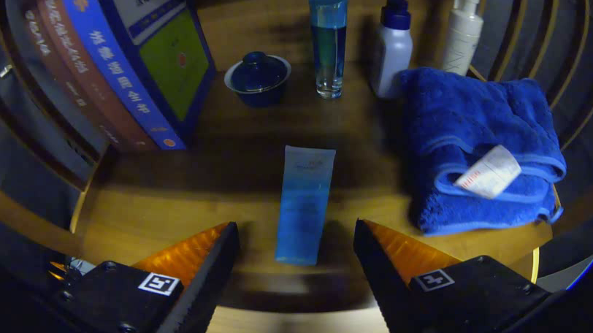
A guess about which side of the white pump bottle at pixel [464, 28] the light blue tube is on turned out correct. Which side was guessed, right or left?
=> Left.
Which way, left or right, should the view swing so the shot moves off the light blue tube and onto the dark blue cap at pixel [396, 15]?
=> Right.
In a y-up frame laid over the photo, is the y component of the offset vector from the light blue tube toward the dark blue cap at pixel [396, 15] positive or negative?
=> Positive.
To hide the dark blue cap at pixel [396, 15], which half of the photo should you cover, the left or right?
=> Right.
